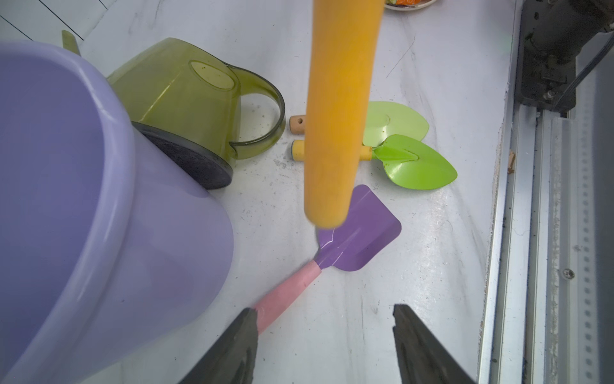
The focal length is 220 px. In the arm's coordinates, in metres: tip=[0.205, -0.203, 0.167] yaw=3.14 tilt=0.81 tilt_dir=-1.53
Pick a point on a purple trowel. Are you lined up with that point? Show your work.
Purple trowel: at (350, 244)
Going straight down, the gripper lands at: (323, 290)
Error right in the image ~ 0.032 m
Error up in the image ~ 0.046 m
Image right, in the arm's axes = (cos(yaw), sin(yaw)) = (cos(3.14), sin(3.14)) = (-1.000, 0.002)
Image up, in the arm's axes = (-sin(yaw), cos(yaw)) = (-0.002, -1.000)
Move = error right * image right + error up * image up = 0.032 * (-1.000, 0.002) + 0.046 * (-0.002, -1.000) = (-0.032, -0.046) m
Target = tip + move = (0.205, -0.203) + (-0.032, -0.046) = (0.173, -0.249) m
Distance to move = sqrt((-0.032)**2 + (-0.046)**2) = 0.056 m
Lined up (within 0.02 m)? 0.056 >= 0.02, so no
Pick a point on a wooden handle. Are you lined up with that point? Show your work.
Wooden handle: at (297, 120)
Going straight down, the gripper lands at: (323, 290)
Error right in the image ~ -0.029 m
Error up in the image ~ 0.194 m
Image right, in the arm's axes = (cos(yaw), sin(yaw)) = (cos(3.14), sin(3.14)) = (-1.000, 0.002)
Image up, in the arm's axes = (-sin(yaw), cos(yaw)) = (-0.002, -1.000)
Move = error right * image right + error up * image up = -0.029 * (-1.000, 0.002) + 0.194 * (-0.002, -1.000) = (0.029, -0.194) m
Target = tip + move = (0.205, -0.203) + (0.029, -0.194) = (0.234, -0.397) m
Distance to move = sqrt(0.029**2 + (-0.194)**2) = 0.196 m
Lined up (within 0.02 m)? 0.196 >= 0.02, so no
